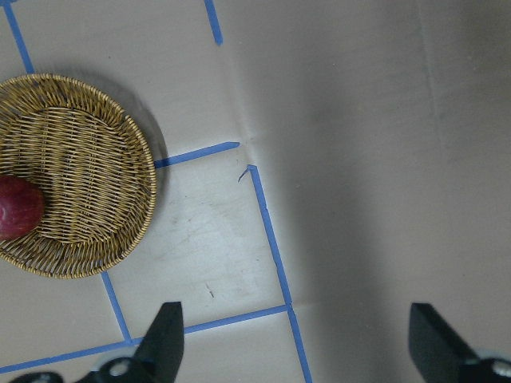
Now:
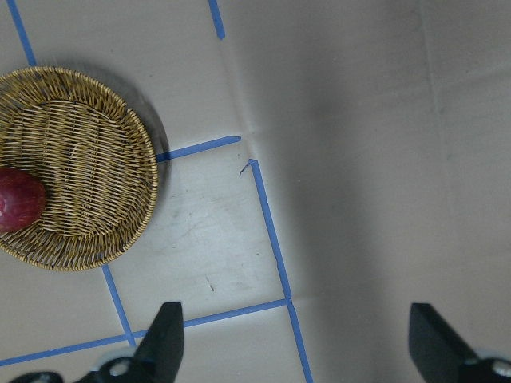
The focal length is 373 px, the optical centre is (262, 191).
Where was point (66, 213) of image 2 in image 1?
[65, 220]
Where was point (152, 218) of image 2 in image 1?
[151, 224]
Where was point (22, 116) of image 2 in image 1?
[20, 123]
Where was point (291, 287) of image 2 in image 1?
[291, 293]
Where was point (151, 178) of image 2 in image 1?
[149, 184]
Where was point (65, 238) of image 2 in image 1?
[63, 245]
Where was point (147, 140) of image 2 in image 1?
[145, 146]
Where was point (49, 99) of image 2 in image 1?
[47, 106]
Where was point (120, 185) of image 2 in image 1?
[119, 191]
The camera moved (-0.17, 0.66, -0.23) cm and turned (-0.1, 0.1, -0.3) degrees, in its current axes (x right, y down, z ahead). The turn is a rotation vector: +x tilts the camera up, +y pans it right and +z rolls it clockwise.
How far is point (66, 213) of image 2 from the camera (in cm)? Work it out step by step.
Match in image 1: (65, 220)
Lens distortion: small
Without the rotation = (65, 220) rotated by (0.1, -0.1, 0.3) degrees = (64, 218)
Parallax in y = 218 - 213 = 5 px, too small to triangulate
Estimated depth ~ 49.8 cm
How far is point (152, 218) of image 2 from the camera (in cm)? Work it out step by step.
Match in image 1: (151, 224)
Lens distortion: small
Without the rotation = (151, 224) rotated by (0.1, -0.1, 0.3) degrees = (150, 223)
Parallax in y = 223 - 218 = 5 px, too small to triangulate
Estimated depth ~ 50.6 cm
